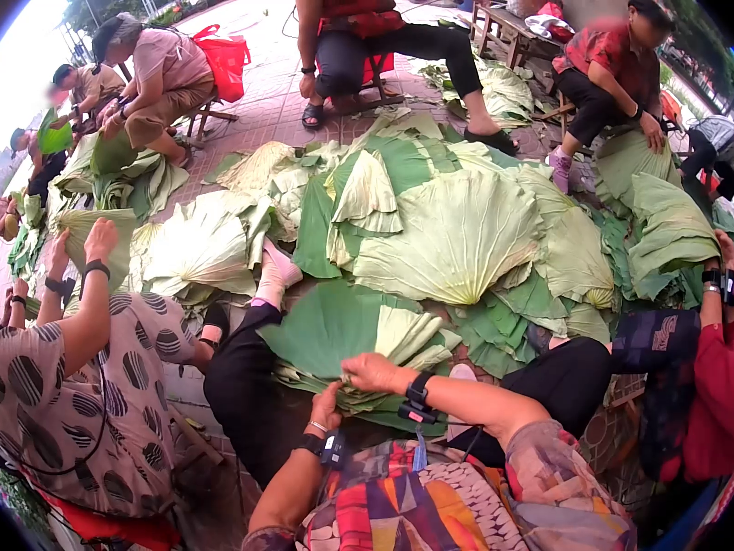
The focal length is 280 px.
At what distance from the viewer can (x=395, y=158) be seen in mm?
861

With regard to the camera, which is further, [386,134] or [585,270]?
[386,134]

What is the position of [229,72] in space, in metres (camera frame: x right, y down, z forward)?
(-0.647, -0.958, 0.953)

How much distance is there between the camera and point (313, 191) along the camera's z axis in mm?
873

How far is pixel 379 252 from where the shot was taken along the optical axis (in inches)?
30.70

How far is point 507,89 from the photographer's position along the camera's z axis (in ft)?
3.709

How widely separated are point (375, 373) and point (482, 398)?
0.185m

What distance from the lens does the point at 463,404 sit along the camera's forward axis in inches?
14.13

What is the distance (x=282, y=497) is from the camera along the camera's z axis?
280 mm

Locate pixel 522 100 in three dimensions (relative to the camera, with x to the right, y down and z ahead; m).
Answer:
(0.829, -0.924, 1.109)

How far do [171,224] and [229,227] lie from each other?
367mm

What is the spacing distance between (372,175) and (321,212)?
0.632ft

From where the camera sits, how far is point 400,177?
813 millimetres

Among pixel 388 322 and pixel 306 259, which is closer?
pixel 388 322

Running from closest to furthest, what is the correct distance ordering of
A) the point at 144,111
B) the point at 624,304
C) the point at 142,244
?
the point at 624,304 → the point at 144,111 → the point at 142,244

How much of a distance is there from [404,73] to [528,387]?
5.138ft

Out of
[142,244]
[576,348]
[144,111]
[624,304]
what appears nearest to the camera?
[576,348]

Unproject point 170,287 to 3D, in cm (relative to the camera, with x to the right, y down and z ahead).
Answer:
(-64.1, 3.9, 75.9)

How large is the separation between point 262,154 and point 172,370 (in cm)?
87.1

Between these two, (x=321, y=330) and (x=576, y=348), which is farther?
(x=321, y=330)

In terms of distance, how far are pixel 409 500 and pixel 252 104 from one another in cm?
167.7

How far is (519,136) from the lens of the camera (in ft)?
3.305

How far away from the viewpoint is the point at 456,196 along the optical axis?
730 millimetres
